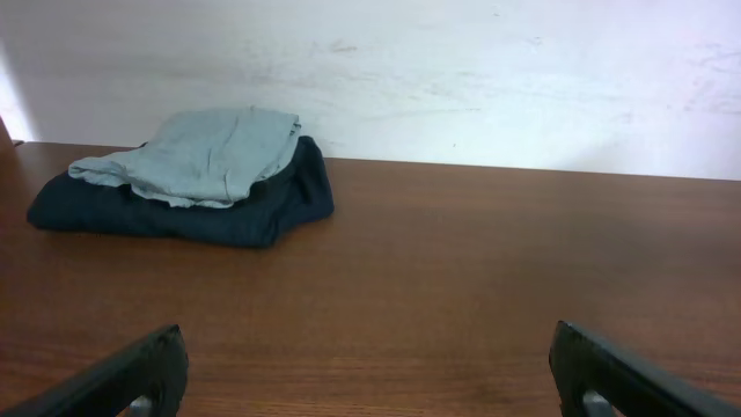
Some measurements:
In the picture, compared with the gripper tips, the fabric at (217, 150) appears higher.
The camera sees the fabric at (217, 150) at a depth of 42.8 centimeters.
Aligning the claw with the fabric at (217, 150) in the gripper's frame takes 17.7 centimeters left and 5.5 centimeters down.
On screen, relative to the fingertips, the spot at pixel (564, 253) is higher.
